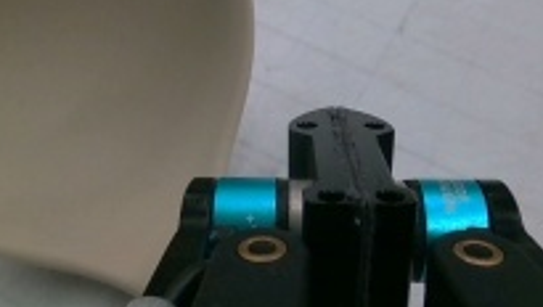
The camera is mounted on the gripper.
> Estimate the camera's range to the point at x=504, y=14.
18.3cm
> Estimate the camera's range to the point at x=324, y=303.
7.5cm
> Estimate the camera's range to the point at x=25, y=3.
11.1cm
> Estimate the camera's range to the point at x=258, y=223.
7.6cm
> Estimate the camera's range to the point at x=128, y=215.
10.1cm
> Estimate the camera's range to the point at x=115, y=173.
10.5cm
